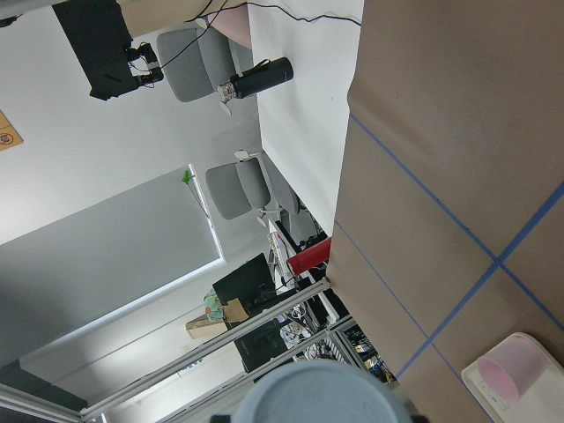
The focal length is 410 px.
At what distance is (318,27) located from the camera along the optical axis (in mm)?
999

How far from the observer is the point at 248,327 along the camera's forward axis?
139.1 cm

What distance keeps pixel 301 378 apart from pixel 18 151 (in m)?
2.966

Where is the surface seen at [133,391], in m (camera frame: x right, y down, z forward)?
(-0.479, 0.582, 1.305)

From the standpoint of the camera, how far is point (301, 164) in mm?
1500

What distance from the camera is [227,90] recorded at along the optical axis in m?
1.191

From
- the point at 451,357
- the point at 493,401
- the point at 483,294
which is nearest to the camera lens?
the point at 483,294

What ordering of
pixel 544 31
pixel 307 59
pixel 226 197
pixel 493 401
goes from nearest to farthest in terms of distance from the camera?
pixel 544 31 < pixel 493 401 < pixel 307 59 < pixel 226 197

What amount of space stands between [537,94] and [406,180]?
12.46 inches

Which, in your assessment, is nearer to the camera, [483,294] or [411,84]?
[411,84]

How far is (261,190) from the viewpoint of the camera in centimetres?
320.1

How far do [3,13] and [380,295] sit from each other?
0.999m

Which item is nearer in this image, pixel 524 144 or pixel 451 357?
pixel 524 144

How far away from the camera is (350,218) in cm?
106.5

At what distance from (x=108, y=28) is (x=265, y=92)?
0.602 metres

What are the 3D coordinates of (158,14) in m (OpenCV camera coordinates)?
(-0.340, -0.532, 1.107)

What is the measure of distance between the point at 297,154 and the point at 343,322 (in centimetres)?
95.4

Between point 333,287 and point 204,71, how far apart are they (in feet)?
5.932

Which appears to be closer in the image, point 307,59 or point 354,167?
point 354,167

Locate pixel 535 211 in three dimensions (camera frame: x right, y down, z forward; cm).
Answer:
(32.9, 0.2, 53.0)

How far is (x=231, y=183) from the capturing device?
317.6cm

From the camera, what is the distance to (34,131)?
257.9 centimetres

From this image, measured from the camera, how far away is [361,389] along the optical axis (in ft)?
0.734
